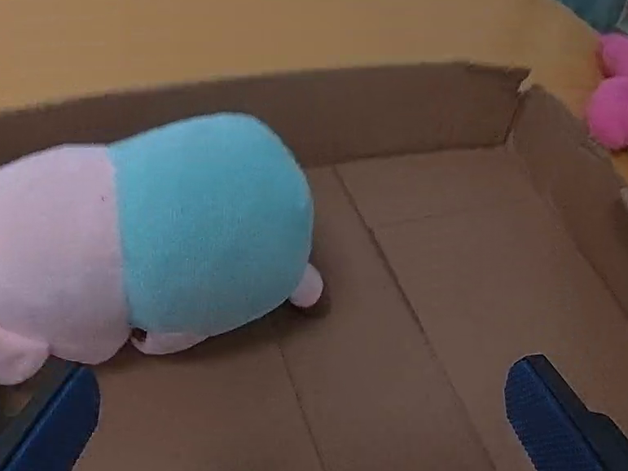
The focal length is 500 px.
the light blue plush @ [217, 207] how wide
about 88mm
